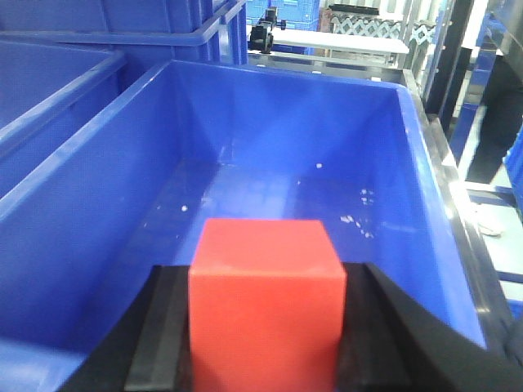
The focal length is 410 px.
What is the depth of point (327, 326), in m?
0.091
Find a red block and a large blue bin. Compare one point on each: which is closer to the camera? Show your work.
Red block: pixel (267, 279), depth ≈ 8.6 cm
Large blue bin: pixel (173, 157), depth ≈ 63.0 cm
Comparison: 8.6 < 63.0
Answer: red block
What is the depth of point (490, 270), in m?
0.485
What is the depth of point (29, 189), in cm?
33.5
